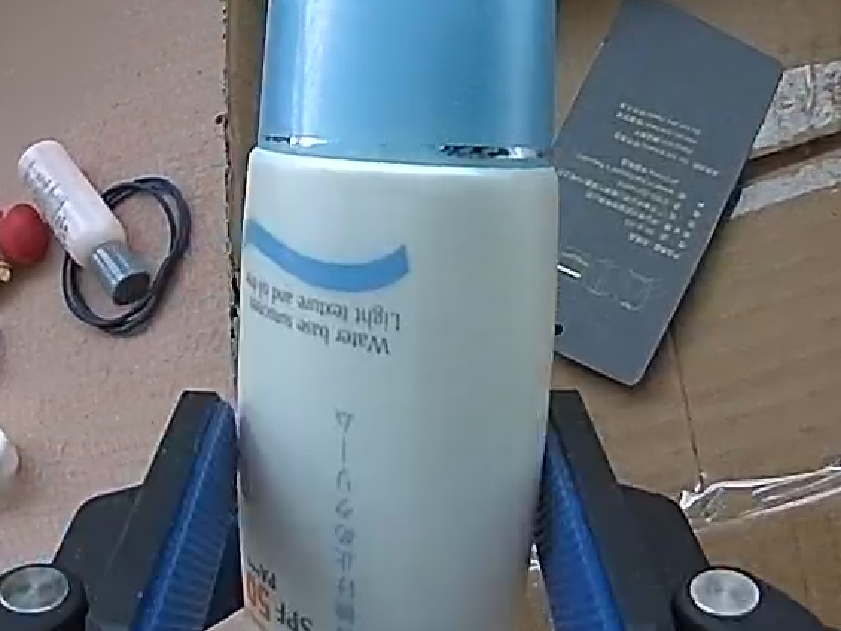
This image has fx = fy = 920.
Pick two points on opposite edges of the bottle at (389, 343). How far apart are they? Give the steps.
Real size ≈ 3.6 cm
Opposite edges: (237, 339), (551, 349)
Apparent size = √((551 - 237)² + (349 - 339)²) = 314 px
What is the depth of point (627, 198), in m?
0.224
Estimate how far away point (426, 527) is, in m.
0.095
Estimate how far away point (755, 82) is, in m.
0.219
